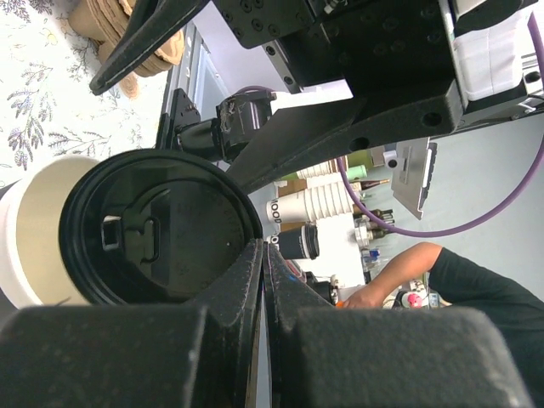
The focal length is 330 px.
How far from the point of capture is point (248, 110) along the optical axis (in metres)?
0.430

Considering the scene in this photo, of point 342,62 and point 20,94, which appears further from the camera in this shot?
point 20,94

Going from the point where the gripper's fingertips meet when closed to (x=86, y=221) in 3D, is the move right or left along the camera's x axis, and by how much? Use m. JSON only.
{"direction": "left", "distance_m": 0.082}

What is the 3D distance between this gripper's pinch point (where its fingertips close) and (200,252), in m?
0.033

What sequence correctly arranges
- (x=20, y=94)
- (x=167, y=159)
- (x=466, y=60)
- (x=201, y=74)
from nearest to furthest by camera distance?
(x=167, y=159) → (x=20, y=94) → (x=466, y=60) → (x=201, y=74)

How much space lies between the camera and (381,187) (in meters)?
2.782

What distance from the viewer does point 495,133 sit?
8.701 ft

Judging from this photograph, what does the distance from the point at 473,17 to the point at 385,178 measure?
2.710 metres

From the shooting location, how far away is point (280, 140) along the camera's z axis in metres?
0.176

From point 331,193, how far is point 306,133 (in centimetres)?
68.2

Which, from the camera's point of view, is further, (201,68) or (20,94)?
(201,68)

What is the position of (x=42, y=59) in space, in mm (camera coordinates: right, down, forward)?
(-194, -128, 287)

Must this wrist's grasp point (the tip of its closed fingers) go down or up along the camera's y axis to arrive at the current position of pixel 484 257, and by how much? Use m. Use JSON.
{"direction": "down", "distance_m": 0.358}

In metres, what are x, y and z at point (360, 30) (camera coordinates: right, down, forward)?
(0.041, -0.075, 0.141)

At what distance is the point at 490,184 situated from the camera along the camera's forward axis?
2.587 metres

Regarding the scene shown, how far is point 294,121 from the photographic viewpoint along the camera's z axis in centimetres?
18.3

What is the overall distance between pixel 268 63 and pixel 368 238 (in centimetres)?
200.0

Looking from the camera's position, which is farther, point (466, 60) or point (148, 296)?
point (466, 60)

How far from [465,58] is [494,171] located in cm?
279.2

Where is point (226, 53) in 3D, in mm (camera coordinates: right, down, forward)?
(-81, -320, 694)

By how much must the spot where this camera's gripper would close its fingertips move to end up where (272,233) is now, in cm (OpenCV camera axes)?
(2.0, 5.2, 74.7)

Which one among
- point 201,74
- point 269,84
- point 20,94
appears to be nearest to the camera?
point 20,94

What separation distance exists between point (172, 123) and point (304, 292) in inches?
17.41

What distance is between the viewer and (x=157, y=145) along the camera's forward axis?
44.6 cm

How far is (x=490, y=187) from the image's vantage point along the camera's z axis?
258.1 centimetres

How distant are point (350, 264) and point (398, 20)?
230.6cm

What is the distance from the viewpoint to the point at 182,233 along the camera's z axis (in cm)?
16.2
